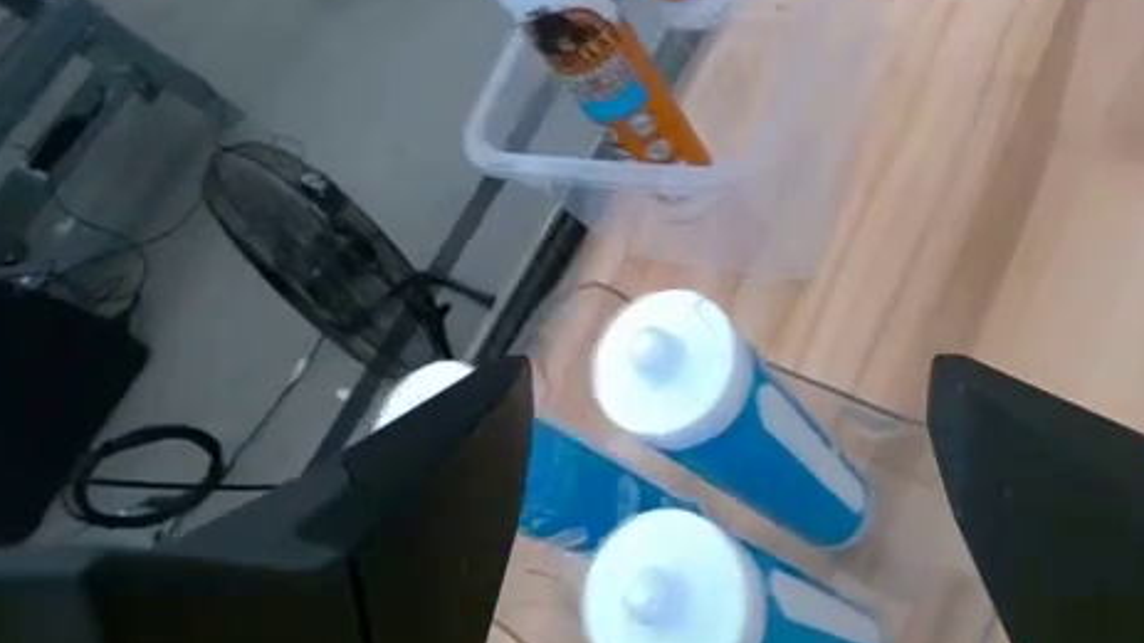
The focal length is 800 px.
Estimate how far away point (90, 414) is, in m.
2.035
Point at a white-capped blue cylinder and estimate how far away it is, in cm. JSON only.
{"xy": [688, 389], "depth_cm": 23.6}
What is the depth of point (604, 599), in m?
0.216
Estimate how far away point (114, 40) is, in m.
2.247
